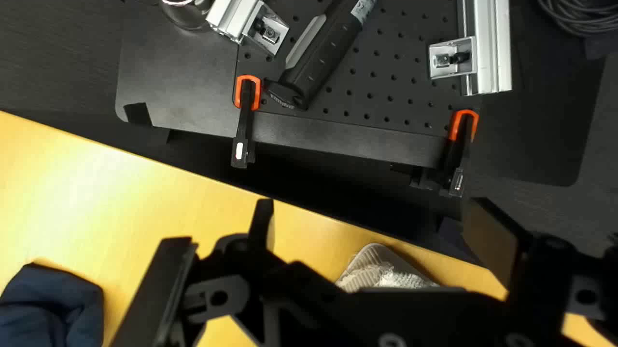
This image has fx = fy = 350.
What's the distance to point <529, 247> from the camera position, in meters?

0.118 metres or so.

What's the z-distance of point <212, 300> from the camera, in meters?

Its depth is about 0.113 metres.

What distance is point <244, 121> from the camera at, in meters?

Approximately 0.462 metres.

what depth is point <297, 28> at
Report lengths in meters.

Point <297, 28> sits about 0.479 metres away.

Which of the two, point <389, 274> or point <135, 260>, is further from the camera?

My answer is point <135, 260>.

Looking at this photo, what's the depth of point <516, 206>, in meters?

Approximately 1.364 metres.

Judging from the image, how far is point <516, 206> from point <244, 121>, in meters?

I get 1.278 metres.

